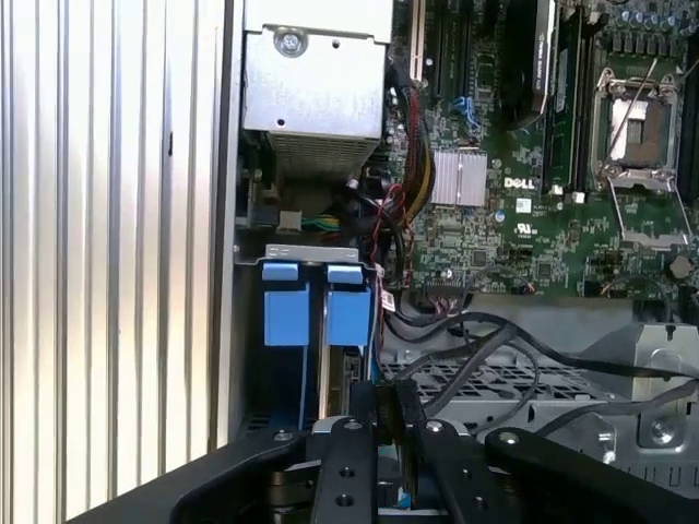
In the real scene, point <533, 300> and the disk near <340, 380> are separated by 9 in, point to point.
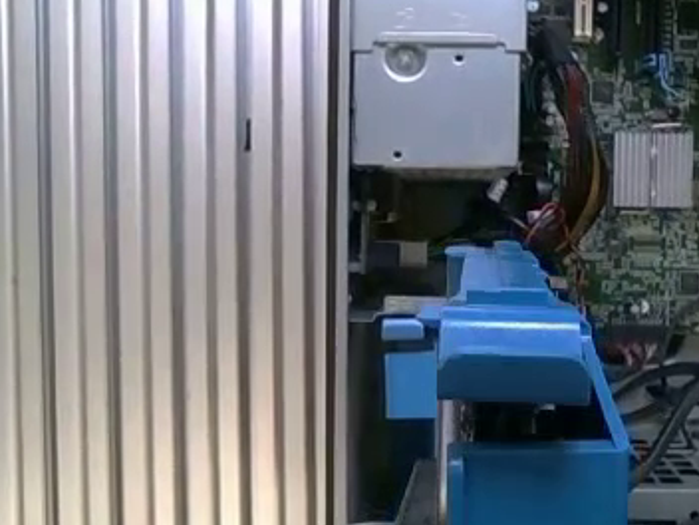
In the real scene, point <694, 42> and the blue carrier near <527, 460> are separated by 15 in, point to point.
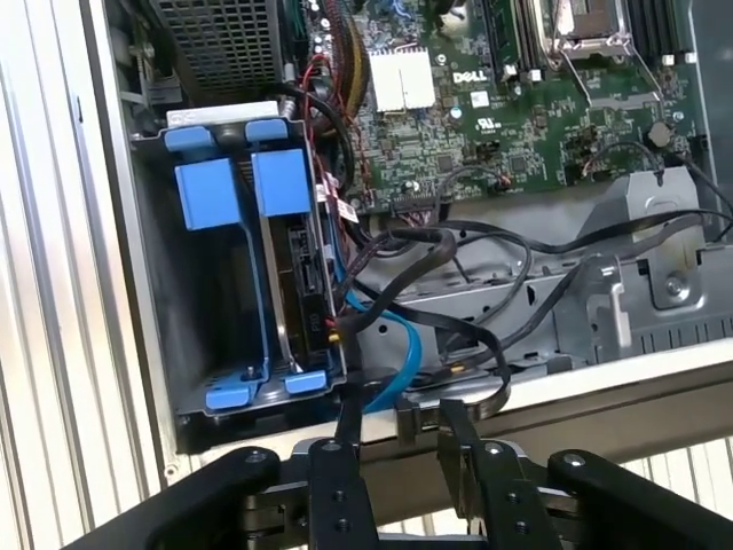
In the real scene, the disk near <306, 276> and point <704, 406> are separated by 7 in, point to point.
